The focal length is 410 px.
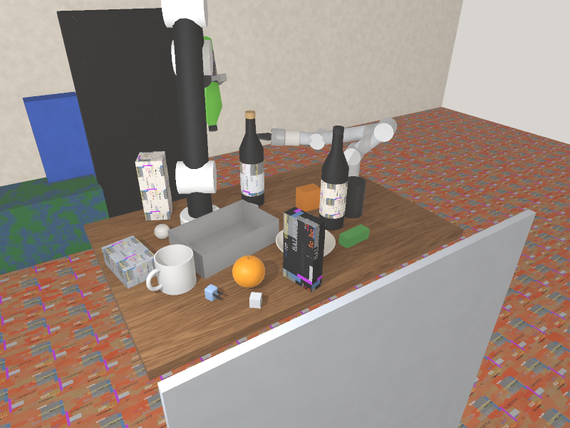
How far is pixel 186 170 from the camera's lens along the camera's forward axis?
1132 mm

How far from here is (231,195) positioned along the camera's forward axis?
140.5 cm

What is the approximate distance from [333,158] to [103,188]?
1992mm

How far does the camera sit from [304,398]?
2.671 feet

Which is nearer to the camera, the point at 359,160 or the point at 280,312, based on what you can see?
the point at 280,312

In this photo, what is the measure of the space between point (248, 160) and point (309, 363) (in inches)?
26.52

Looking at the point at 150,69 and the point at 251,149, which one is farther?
the point at 150,69

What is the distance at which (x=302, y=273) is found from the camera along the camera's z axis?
3.211 ft

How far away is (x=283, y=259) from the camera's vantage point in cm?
100.9

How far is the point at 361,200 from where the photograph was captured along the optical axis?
1.260 meters

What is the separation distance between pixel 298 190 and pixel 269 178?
0.254 meters

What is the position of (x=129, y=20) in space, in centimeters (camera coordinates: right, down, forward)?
(-87.2, -108.3, 231.9)

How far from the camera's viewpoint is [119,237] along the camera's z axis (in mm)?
1179

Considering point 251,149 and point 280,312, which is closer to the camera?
point 280,312

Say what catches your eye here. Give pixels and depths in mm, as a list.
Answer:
- box (129, 260): 994 mm
- mug (175, 274): 943 mm
- charger (211, 292): 938 mm
- bottle (251, 163): 1260 mm

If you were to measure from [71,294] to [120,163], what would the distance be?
0.849 m

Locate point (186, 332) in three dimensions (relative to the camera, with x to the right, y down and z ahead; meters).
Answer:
(-0.207, 0.249, 0.870)

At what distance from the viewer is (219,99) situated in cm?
141.8
